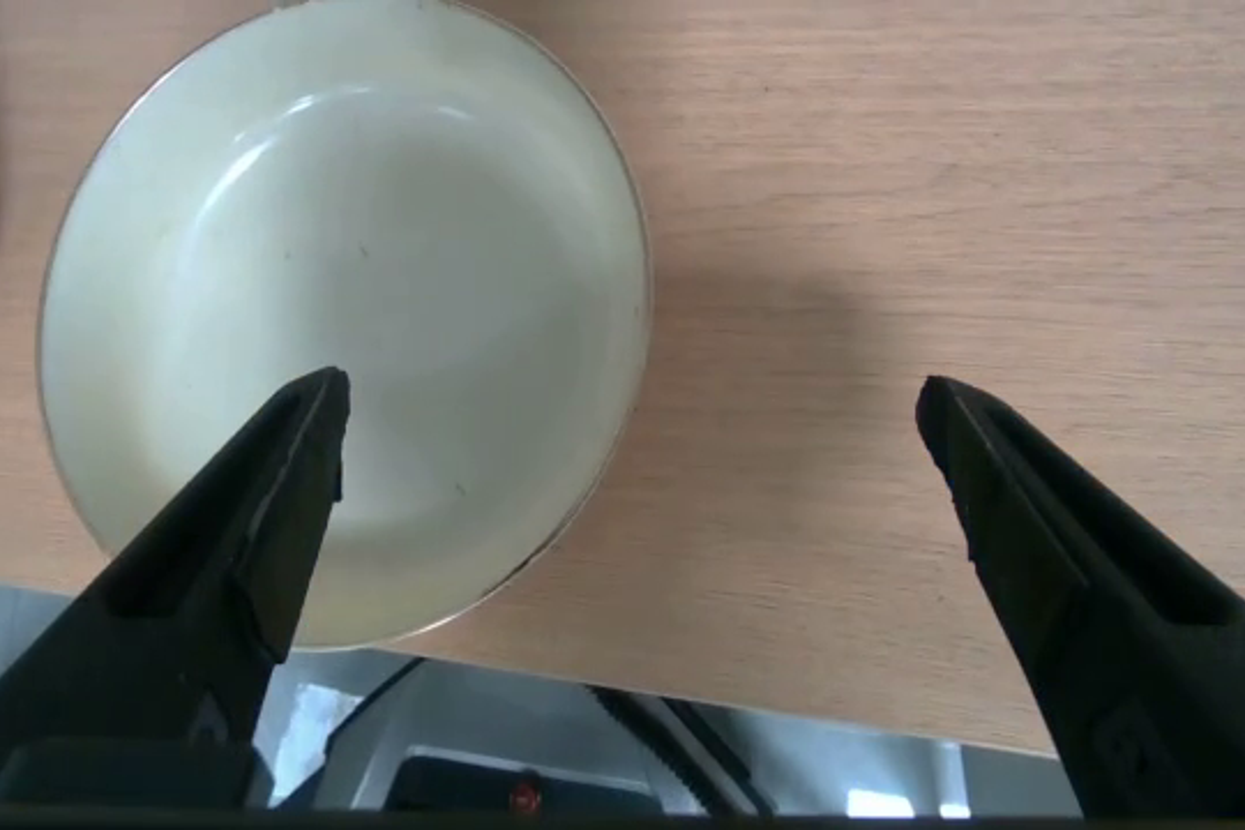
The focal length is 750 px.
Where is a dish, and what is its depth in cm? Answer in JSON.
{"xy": [346, 346], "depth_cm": 18.1}
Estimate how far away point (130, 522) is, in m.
0.174
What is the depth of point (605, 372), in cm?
16.8
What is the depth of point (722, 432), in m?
0.161
